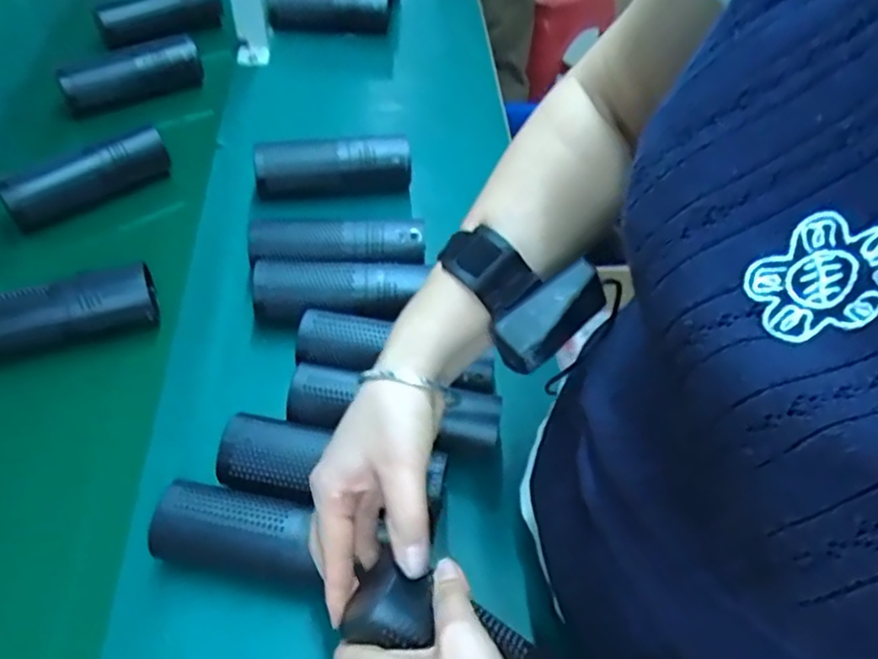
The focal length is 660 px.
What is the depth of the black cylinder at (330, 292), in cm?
59.8
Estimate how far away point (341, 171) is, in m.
0.678
